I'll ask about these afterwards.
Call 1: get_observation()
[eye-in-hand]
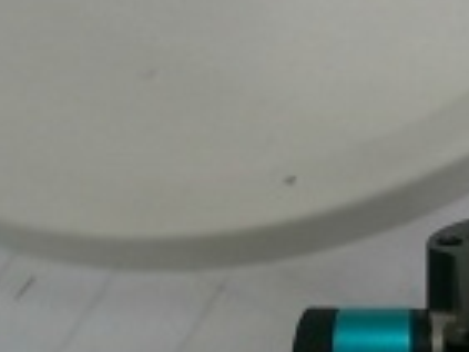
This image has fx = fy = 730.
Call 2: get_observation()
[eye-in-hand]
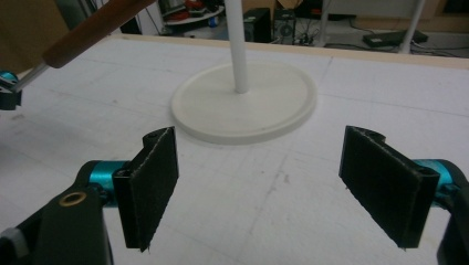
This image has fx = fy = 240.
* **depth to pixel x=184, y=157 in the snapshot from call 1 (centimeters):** 13.5
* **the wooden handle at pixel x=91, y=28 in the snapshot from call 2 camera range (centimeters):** 18.4
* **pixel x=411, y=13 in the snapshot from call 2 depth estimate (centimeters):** 160.6
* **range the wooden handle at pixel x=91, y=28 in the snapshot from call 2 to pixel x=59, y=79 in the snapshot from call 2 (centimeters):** 39.1
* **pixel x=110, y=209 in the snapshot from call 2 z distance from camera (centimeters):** 22.9
